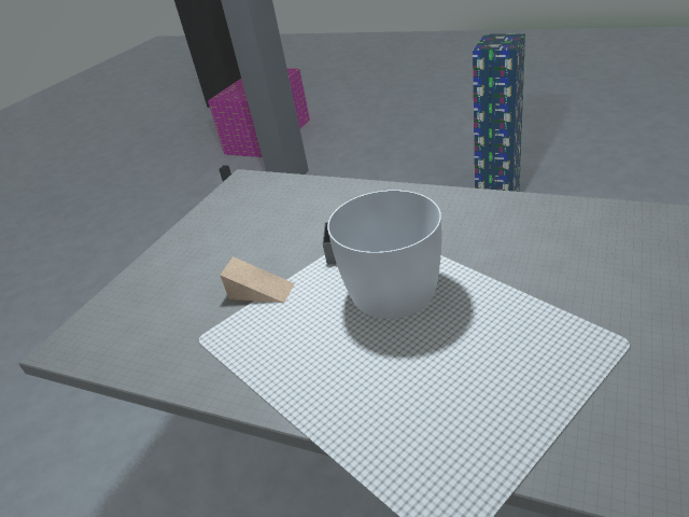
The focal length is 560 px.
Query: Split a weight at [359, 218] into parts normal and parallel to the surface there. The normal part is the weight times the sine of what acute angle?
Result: 3°.
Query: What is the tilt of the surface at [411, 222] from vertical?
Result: 5°.
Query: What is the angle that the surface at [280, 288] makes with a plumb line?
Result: 63°.
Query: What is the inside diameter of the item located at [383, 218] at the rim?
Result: 17.8cm.
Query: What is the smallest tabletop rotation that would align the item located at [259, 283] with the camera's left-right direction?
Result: 16°.
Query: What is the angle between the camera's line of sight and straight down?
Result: 54°.
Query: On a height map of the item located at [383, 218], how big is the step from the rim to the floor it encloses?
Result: 14.7cm.
